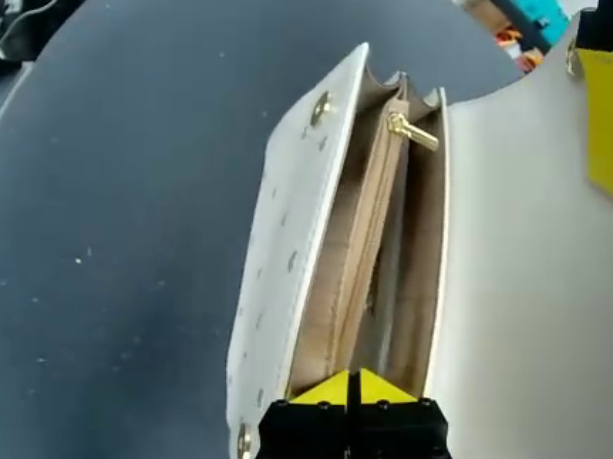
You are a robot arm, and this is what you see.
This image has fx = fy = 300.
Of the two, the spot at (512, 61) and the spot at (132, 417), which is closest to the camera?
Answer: spot at (132, 417)
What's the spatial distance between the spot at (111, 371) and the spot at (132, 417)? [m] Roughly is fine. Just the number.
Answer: 0.03
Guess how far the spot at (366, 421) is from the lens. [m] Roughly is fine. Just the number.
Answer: 0.07
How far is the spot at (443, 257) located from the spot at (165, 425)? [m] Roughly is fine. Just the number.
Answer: 0.20
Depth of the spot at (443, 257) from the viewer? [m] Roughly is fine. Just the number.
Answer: 0.12
